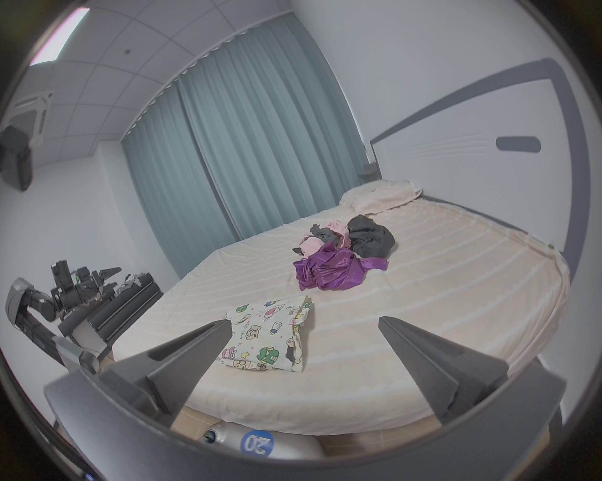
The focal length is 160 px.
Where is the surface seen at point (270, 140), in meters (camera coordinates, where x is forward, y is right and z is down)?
(1.547, -0.322, -1.069)

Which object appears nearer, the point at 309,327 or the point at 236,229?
the point at 309,327

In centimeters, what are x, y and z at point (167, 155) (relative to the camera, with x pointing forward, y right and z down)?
(166.1, -181.5, -117.4)

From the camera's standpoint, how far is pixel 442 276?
12.60 inches

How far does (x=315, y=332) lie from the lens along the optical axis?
1.149 ft

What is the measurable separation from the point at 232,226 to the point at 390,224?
1.824m

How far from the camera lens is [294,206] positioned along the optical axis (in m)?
1.783

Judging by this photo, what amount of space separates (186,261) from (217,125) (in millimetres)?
1994

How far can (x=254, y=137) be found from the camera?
5.068 feet

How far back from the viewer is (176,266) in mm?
2301

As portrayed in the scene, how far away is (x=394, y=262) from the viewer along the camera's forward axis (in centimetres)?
46.0

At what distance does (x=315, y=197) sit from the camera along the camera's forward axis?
5.724 feet

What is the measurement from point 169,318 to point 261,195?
1.480m

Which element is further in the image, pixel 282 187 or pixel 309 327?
pixel 282 187

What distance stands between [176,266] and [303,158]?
101.48 inches

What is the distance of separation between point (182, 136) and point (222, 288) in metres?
2.095

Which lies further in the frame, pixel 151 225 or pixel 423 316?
pixel 151 225

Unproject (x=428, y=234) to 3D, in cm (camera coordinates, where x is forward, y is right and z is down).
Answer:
(50.3, 47.0, -2.5)

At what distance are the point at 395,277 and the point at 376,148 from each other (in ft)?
4.123

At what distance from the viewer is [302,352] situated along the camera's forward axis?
31.1 centimetres

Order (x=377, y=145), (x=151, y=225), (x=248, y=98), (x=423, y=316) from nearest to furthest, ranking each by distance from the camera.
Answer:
1. (x=423, y=316)
2. (x=377, y=145)
3. (x=248, y=98)
4. (x=151, y=225)

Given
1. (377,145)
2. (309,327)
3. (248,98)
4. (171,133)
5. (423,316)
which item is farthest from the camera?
(171,133)

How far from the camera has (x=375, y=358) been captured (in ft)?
0.780
